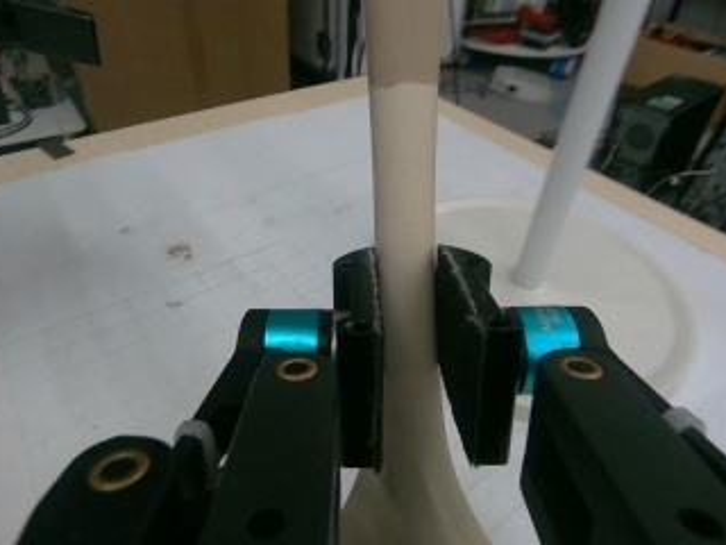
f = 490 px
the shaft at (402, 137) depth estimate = 91 millimetres
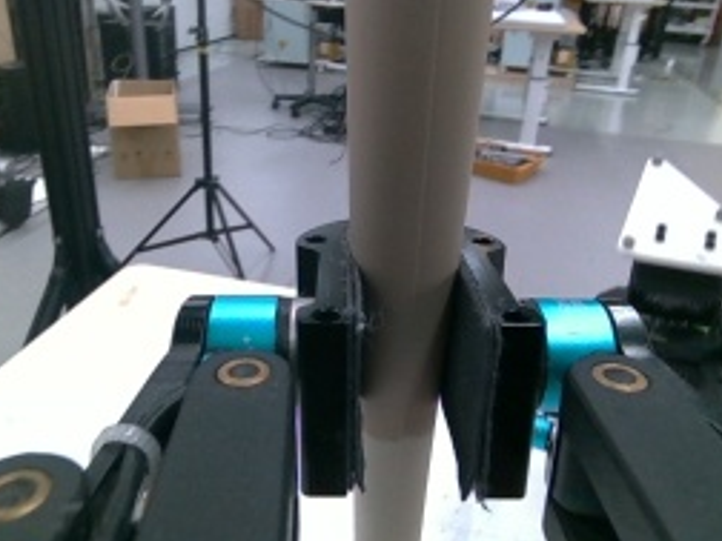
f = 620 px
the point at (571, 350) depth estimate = 81 millimetres
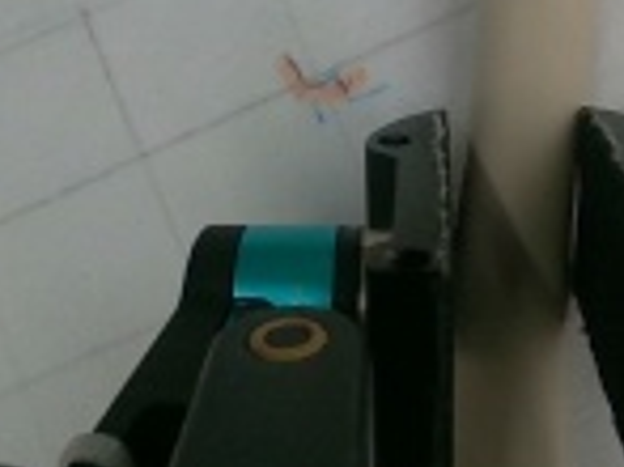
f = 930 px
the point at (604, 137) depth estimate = 83 millimetres
